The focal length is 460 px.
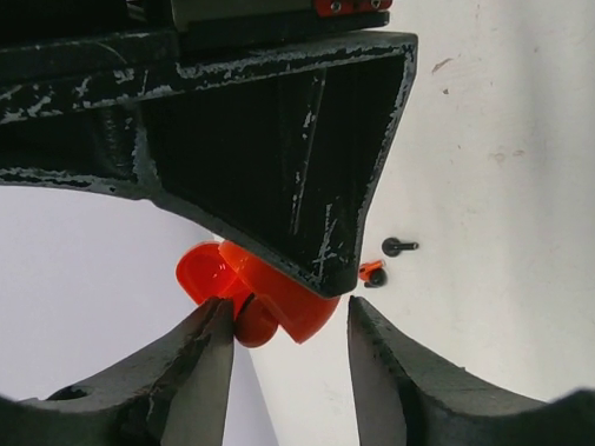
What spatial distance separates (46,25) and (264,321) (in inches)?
4.02

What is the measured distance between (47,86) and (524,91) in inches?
9.84

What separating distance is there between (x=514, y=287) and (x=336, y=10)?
0.255 metres

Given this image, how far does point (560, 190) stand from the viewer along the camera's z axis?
0.255m

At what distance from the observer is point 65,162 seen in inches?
3.12

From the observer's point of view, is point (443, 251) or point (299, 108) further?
point (443, 251)

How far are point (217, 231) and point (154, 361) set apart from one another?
1.32 inches

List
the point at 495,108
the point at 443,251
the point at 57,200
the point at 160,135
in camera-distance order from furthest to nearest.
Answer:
the point at 57,200
the point at 443,251
the point at 495,108
the point at 160,135

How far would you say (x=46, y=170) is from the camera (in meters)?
0.076

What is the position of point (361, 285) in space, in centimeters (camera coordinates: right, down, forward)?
(6.0, 5.9, 43.7)

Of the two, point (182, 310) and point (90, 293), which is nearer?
point (90, 293)

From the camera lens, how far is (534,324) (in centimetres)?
29.4

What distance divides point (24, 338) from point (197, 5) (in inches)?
25.36

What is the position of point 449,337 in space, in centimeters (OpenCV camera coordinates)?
(12.0, 9.0, 36.0)

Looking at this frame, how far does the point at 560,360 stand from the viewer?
0.941 ft

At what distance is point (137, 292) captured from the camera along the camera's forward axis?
26.44 inches

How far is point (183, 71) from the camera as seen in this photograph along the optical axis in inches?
3.12

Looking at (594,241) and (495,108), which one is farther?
(495,108)

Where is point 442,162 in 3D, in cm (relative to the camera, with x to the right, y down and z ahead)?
(9.7, -4.0, 31.5)

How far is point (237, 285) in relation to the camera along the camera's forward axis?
0.149 meters

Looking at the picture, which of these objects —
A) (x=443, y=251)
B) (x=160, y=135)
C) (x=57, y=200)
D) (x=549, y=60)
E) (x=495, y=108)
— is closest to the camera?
(x=160, y=135)

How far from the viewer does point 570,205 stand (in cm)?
25.2
